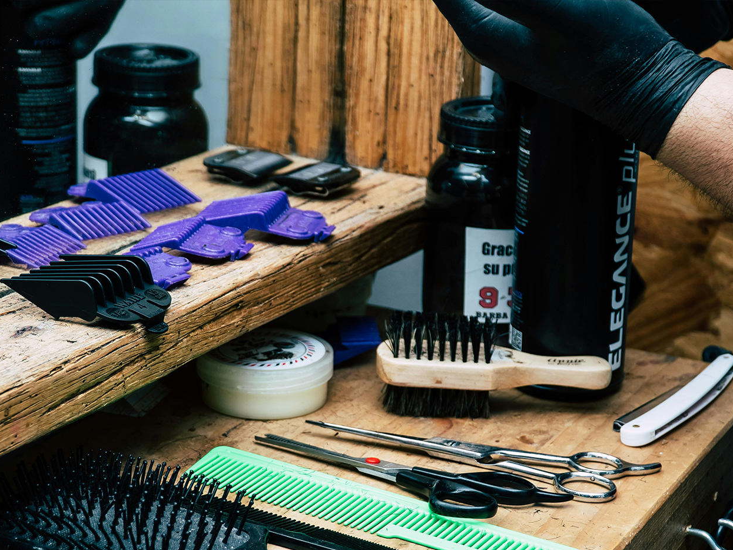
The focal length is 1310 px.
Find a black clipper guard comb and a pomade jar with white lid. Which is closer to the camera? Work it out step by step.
Black clipper guard comb: at (97, 290), depth ≈ 64.6 cm
Pomade jar with white lid: at (267, 375), depth ≈ 74.5 cm
Compare the depths: 64.6 < 74.5
Answer: black clipper guard comb
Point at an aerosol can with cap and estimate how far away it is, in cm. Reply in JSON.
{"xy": [571, 237], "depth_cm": 73.5}
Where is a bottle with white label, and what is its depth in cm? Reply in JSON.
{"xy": [472, 215], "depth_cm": 80.1}
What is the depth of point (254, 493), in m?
0.668
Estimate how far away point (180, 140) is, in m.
0.903
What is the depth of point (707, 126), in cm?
65.2
